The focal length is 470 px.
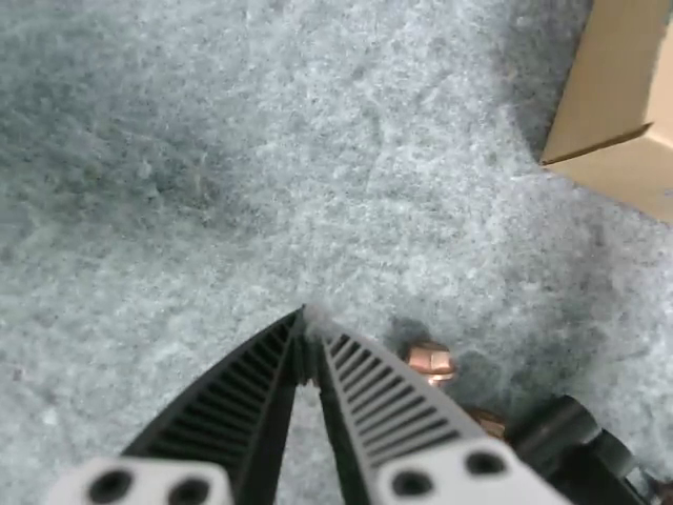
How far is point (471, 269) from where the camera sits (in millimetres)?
178

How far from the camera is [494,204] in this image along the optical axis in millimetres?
180

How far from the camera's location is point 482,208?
17.9 cm

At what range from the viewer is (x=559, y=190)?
0.185 metres

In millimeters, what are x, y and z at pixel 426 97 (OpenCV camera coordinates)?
(34, -58, 178)

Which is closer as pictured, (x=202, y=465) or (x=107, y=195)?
(x=202, y=465)

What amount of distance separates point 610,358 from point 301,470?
12.5 centimetres

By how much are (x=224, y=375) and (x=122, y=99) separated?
110 millimetres

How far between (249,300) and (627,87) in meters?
0.139

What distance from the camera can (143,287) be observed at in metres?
0.160

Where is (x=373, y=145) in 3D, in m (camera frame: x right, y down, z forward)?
(0.014, -0.039, 0.174)

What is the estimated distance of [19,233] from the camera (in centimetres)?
15.4

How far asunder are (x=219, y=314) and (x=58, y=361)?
0.053m

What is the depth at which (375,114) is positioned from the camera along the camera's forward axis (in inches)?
6.88

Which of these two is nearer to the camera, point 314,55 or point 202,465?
point 202,465

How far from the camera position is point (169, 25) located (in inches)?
6.47

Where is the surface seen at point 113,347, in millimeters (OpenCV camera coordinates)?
(-74, 31, 157)

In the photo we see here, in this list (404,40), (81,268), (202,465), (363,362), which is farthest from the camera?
(404,40)

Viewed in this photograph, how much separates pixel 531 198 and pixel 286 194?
94 mm

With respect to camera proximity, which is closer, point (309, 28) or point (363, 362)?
point (363, 362)

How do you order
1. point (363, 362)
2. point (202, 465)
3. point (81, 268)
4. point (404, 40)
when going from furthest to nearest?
point (404, 40) > point (81, 268) > point (363, 362) > point (202, 465)

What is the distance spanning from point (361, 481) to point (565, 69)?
0.585 feet

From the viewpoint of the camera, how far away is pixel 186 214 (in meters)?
0.163
